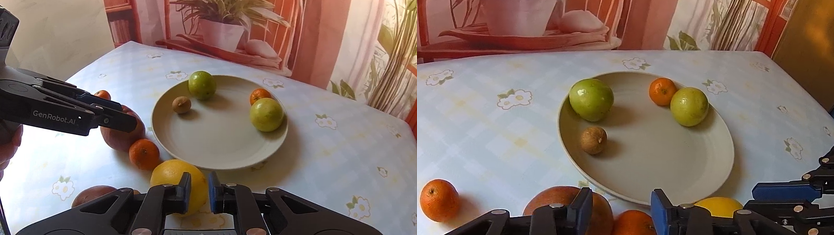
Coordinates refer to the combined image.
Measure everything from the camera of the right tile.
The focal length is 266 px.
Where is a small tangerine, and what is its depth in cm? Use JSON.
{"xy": [662, 91], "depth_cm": 32.4}
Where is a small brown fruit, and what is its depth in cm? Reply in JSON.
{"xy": [594, 141], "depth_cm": 25.1}
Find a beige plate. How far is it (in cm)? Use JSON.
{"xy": [661, 172], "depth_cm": 26.7}
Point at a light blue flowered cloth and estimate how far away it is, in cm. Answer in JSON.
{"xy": [467, 122], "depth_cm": 27.0}
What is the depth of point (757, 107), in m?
0.394
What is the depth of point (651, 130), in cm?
30.7
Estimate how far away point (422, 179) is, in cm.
20.8
